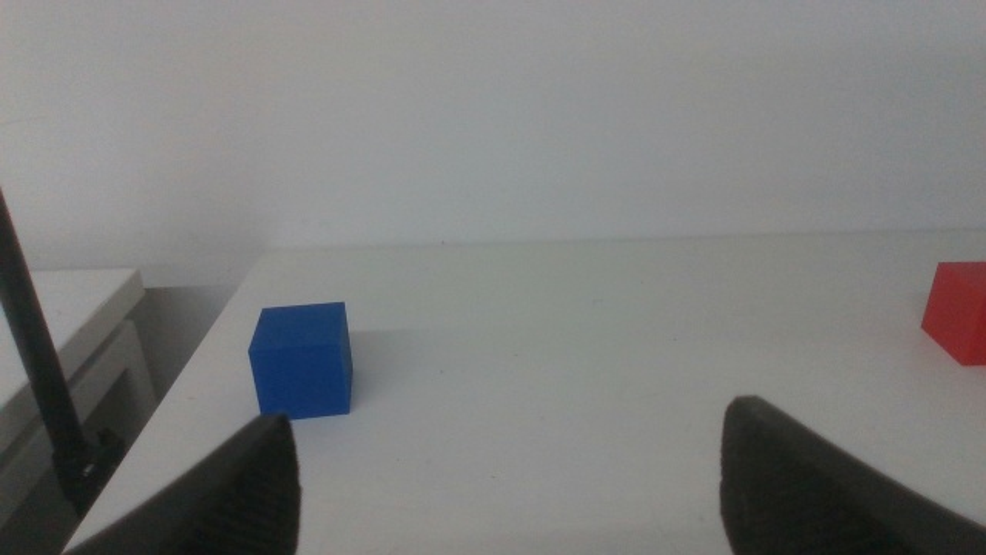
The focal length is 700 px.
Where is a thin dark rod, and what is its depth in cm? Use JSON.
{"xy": [22, 307], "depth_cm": 40.2}
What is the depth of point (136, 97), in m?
0.598
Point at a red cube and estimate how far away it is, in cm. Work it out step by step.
Position in the image: (952, 322)
Edges: (953, 262), (953, 356)
Span in the image = 356 - 262 = 94 px
Actual span: about 6.2 cm
Depth = focal length * actual span / span in the image = 700 * 6.2 / 94 = 46.2 cm
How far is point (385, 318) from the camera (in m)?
0.539
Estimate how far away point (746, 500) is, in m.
0.108
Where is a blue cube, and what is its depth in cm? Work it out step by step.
Position in the image: (299, 346)
Edges: (295, 307), (305, 417)
Span in the image = sqrt((305 - 295)^2 + (417 - 307)^2) = 110 px
Actual span: about 6.7 cm
Depth = focal length * actual span / span in the image = 700 * 6.7 / 110 = 42.6 cm
